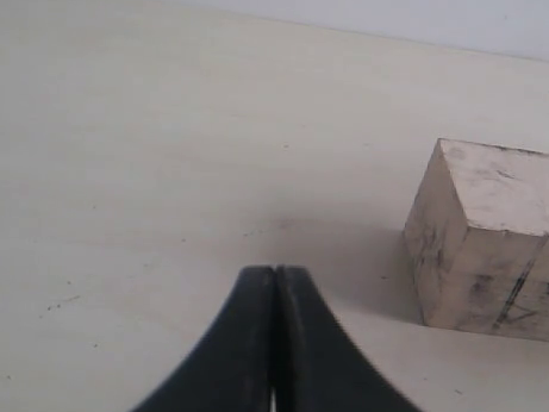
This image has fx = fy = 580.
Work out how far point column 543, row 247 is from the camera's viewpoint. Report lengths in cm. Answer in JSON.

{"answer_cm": 29.5}

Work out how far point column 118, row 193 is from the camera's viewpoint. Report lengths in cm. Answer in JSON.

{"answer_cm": 39.8}

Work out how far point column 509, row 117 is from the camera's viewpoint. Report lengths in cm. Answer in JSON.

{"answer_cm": 54.3}

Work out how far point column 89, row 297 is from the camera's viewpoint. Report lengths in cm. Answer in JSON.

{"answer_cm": 33.0}

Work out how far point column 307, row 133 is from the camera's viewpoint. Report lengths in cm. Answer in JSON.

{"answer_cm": 47.9}

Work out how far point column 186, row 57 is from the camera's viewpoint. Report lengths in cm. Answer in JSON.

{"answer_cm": 55.8}

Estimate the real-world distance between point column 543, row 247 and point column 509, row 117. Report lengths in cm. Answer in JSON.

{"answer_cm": 28.2}

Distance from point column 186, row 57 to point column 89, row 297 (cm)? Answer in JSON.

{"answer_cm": 30.0}

